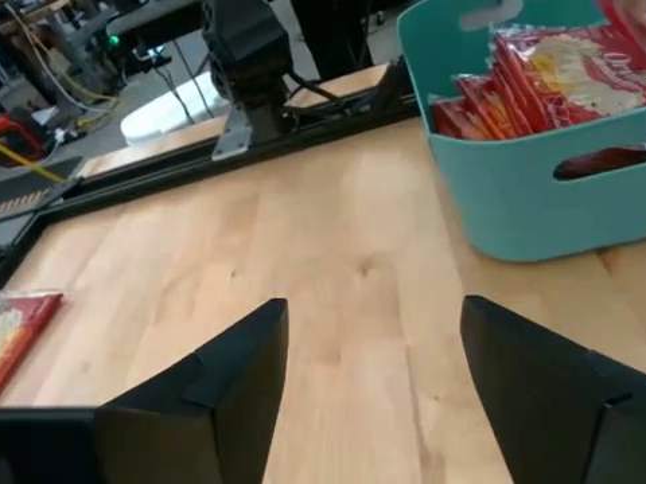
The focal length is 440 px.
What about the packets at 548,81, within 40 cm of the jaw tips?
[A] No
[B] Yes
[B]
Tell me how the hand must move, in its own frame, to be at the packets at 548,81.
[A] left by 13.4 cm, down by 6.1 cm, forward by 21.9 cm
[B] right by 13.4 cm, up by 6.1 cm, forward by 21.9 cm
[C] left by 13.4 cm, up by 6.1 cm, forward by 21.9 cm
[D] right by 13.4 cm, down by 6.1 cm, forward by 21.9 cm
[B]
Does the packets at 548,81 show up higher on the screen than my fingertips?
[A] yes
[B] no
[A]
